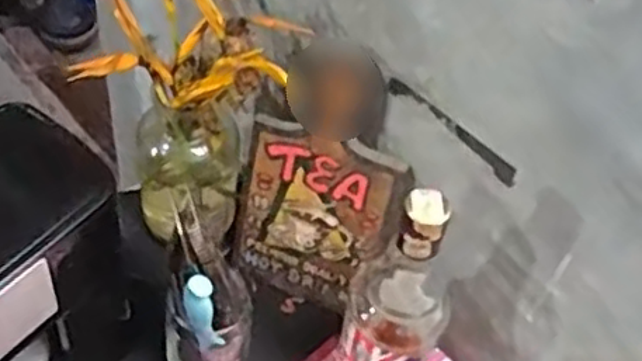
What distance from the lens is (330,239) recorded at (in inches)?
30.37

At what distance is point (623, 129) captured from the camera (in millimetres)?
525

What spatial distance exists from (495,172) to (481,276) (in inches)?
4.97

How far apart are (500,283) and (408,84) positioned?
0.191m

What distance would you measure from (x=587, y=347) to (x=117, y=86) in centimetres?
78.7

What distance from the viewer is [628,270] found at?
23.00 inches

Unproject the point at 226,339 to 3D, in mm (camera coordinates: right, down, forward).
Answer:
(-81, 133, 680)

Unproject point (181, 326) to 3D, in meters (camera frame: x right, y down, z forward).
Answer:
(-0.119, 0.123, 0.675)

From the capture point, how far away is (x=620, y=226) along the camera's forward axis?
1.857 ft

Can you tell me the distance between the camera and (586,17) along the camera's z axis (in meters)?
0.497

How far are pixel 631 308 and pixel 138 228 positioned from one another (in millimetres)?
511

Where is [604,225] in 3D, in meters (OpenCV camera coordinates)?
(0.188, 0.028, 0.578)

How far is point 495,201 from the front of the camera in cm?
65.5

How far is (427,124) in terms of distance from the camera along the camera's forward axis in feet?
2.190

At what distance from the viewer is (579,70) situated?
52.6cm

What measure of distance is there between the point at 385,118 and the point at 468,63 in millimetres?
128

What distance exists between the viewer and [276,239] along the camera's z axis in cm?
79.8

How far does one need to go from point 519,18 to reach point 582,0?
51 millimetres
